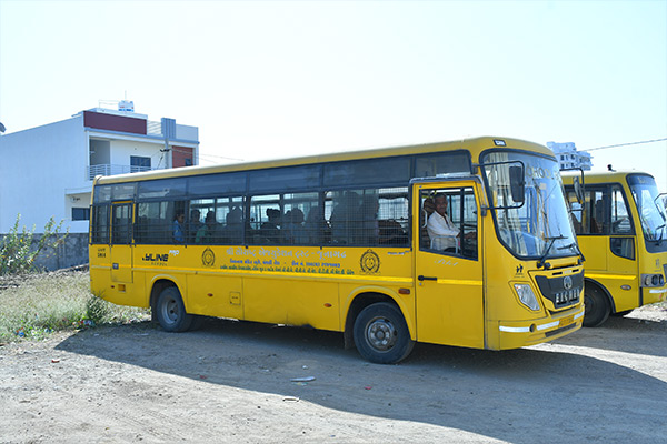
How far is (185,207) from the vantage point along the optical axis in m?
11.1

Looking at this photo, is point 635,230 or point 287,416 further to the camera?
point 635,230

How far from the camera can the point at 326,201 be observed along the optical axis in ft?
29.1

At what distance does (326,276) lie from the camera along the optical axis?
8789mm

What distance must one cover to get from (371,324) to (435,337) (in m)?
1.07

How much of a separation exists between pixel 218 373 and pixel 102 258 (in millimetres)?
5840

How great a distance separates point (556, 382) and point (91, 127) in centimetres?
3432

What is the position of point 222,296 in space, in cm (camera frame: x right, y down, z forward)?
(-195, 132, 1035)

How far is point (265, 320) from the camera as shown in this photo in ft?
31.9

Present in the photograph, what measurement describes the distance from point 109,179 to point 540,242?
9171 mm

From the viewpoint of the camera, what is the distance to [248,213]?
32.7ft

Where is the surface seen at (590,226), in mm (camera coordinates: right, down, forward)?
(4839, 94, 11055)

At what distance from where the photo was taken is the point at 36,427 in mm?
5883

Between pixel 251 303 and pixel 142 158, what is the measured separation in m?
31.5

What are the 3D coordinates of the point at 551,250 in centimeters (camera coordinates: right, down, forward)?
(279, 36, 750)

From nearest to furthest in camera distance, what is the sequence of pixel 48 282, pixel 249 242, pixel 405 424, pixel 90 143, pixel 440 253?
1. pixel 405 424
2. pixel 440 253
3. pixel 249 242
4. pixel 48 282
5. pixel 90 143

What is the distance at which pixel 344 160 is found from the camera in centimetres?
871

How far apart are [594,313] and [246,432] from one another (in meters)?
7.79

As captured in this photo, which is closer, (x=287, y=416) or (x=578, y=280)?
(x=287, y=416)

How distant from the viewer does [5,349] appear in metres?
9.81

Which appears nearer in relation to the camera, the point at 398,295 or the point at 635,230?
the point at 398,295

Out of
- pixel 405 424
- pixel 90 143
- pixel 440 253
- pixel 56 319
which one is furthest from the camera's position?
pixel 90 143

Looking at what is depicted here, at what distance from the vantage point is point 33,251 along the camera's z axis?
2491cm
